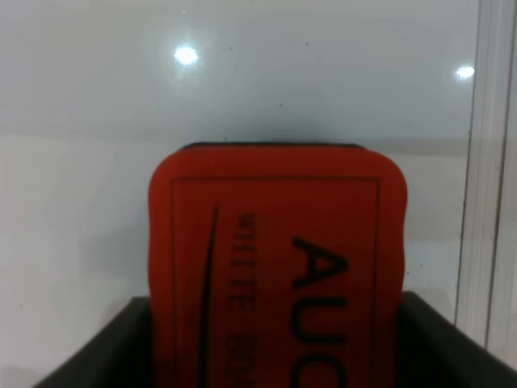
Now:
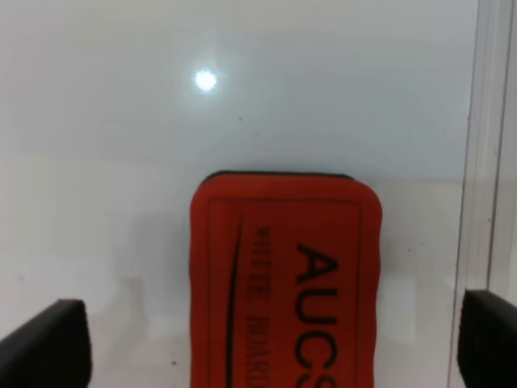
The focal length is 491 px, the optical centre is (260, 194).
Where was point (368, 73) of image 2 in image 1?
[366, 85]
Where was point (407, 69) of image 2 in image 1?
[407, 79]
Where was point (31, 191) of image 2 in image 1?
out of view
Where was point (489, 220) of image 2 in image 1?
[492, 236]
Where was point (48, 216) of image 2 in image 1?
[20, 246]
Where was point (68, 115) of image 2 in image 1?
[36, 137]
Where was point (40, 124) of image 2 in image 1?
[6, 148]
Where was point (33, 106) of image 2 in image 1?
out of view
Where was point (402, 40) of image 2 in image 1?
[402, 48]
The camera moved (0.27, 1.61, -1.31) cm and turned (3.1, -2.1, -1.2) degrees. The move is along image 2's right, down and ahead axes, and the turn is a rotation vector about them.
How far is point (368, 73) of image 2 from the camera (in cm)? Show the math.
Match in image 1: (366, 85)
Lens distortion: small
With the camera's turn undone = (366, 85) rotated by (-3.1, 2.1, 1.2) degrees = (386, 114)
Disparity in y = 114 - 73 = 41 px
Pixels from centre = 114 - 194 = -80 px
Depth = (focal length * move down - pixels from centre * move ahead) / disparity = (491 * 1.61 - (-80) * (-1.31)) / 41 = (790.51 - 104.8) / 41 = 685.71 / 41 = 16.7 cm
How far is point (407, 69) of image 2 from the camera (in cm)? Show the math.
Match in image 1: (407, 79)
Lens distortion: small
With the camera's turn undone = (407, 79) rotated by (-3.1, 2.1, 1.2) degrees = (427, 109)
Disparity in y = 109 - 69 = 40 px
Pixels from centre = 109 - 194 = -85 px
Depth = (focal length * move down - pixels from centre * move ahead) / disparity = (491 * 1.61 - (-85) * (-1.31)) / 40 = (790.51 - 111.35) / 40 = 679.16 / 40 = 17.0 cm
